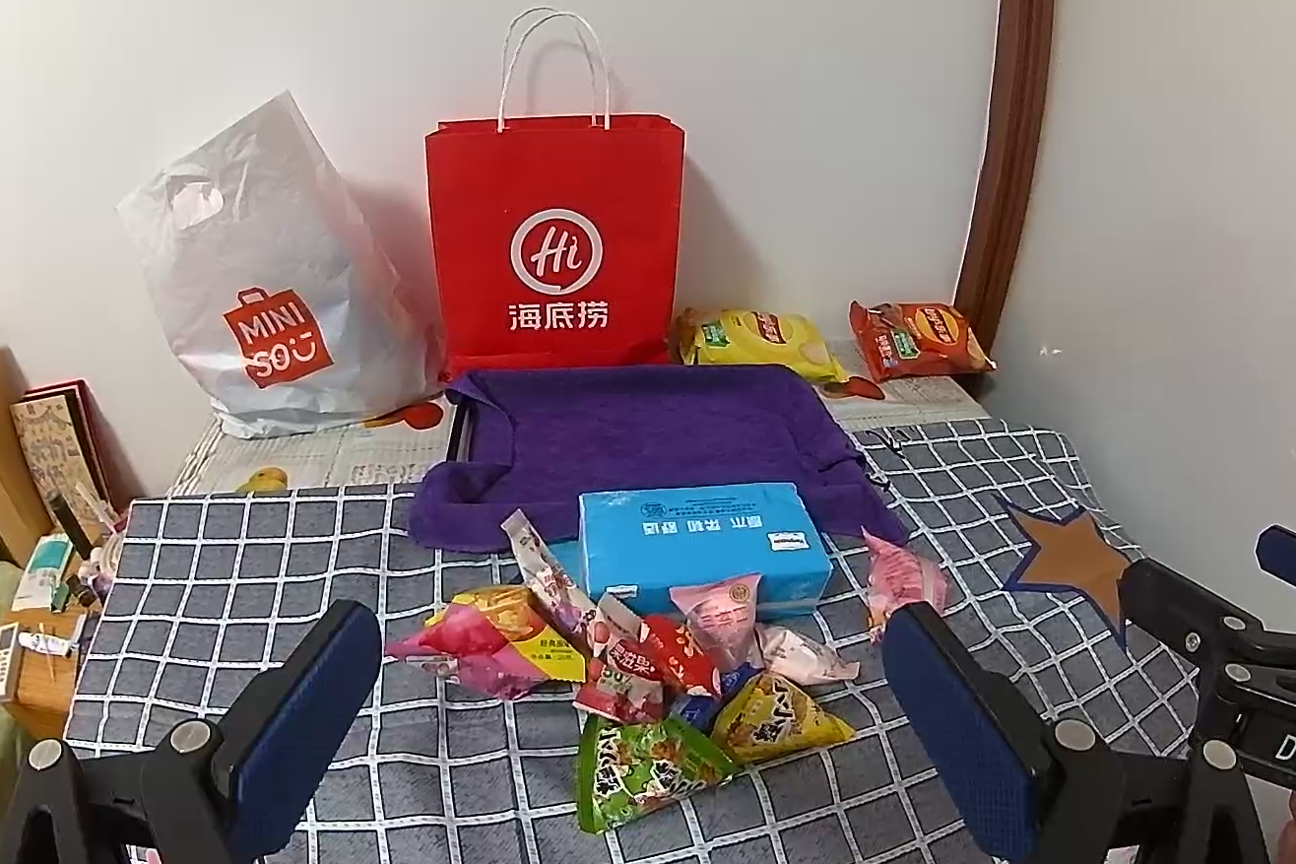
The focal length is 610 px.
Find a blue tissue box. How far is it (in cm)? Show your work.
Pixel: (699, 548)
Opposite edges: (581, 558), (826, 549)
Span in the image = √((826 − 581)² + (558 − 549)²) = 245 px
Actual span ≈ 15.7 cm
Depth = focal length × actual span / span in the image = 610 × 15.7 / 245 = 39.1 cm
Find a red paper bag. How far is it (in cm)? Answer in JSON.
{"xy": [556, 242], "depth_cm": 53.1}
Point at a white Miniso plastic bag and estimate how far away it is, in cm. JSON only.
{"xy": [261, 282], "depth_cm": 44.1}
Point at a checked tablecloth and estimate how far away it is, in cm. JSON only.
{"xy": [271, 587], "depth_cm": 38.1}
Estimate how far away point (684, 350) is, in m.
0.649
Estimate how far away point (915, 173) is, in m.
0.657
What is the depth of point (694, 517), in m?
0.388
